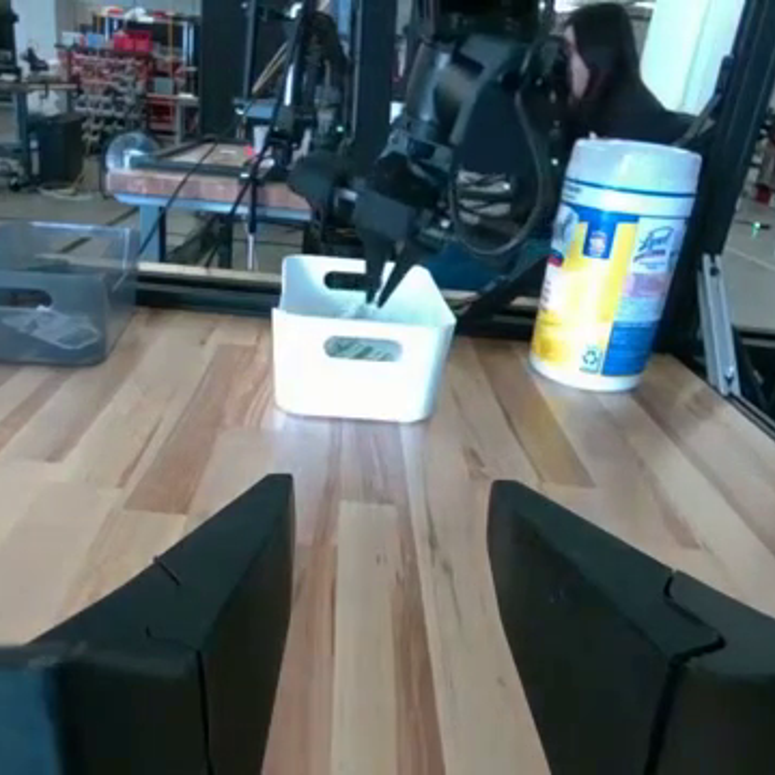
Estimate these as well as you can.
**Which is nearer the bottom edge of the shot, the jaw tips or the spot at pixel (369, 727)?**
the spot at pixel (369, 727)

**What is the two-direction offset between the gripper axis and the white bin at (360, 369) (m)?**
right 0.002 meters, down 0.105 meters

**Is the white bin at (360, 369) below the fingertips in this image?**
no

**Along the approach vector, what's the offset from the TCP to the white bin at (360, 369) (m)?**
approximately 0.401 meters

